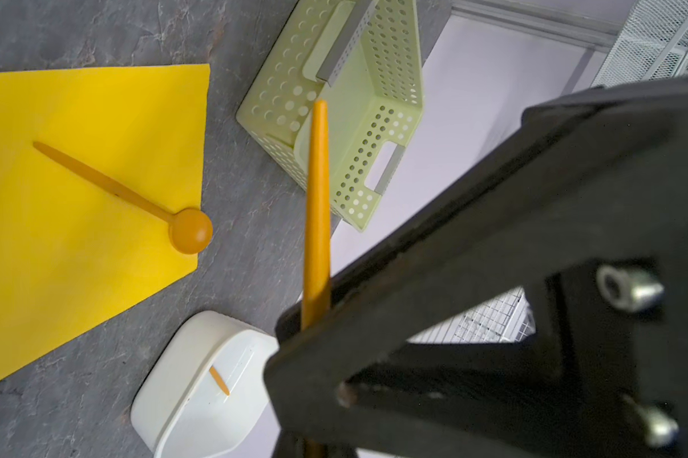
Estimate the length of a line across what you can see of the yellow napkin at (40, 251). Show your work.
Physical size ≈ 19.8 cm
Edges: (32, 71), (46, 352)
Apparent size = √((46 − 32)² + (352 − 71)²) = 281 px
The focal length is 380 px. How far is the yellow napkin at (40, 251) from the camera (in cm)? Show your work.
Distance from the camera = focal length × physical size / apparent size = 380 × 19.8 / 281 = 26.8 cm
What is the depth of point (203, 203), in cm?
38.4
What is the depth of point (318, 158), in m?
0.103
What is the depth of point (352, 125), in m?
0.597
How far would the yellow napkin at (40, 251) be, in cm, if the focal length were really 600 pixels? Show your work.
Distance from the camera = focal length × physical size / apparent size = 600 × 19.8 / 281 = 42.3 cm
